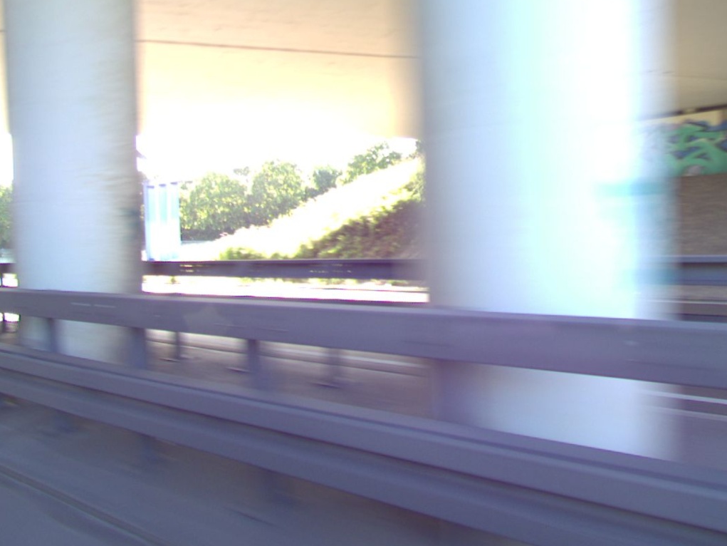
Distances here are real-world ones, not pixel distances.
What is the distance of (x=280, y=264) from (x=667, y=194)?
2046cm

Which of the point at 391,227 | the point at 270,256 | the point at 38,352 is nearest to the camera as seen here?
the point at 270,256

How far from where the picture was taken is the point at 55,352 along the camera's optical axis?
31.4 feet

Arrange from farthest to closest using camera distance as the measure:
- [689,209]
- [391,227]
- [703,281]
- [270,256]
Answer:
[391,227] > [689,209] > [703,281] > [270,256]

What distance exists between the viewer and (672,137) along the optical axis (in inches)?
1017

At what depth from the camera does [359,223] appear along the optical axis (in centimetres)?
3266

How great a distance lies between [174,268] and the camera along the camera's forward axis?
845 centimetres

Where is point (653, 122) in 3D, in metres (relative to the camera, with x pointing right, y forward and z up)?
(10.94, 26.32, 5.49)

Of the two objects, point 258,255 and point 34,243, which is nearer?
point 34,243

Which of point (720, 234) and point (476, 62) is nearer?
point (476, 62)

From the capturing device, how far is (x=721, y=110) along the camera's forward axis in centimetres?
2463

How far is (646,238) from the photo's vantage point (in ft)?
74.6

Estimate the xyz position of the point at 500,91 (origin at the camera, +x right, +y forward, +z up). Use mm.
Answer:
(614, 3151, 790)

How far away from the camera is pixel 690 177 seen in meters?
24.5

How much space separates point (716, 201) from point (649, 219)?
6.97 ft

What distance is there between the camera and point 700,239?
21.5 meters

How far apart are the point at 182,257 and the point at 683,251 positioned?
691 inches

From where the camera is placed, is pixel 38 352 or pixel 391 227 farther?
pixel 391 227

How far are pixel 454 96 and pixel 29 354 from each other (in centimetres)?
833

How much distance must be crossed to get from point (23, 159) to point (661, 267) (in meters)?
19.0

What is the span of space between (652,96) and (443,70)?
2256 cm

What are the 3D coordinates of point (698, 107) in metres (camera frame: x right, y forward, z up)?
(12.38, 25.70, 5.95)

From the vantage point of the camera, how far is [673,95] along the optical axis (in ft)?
75.8
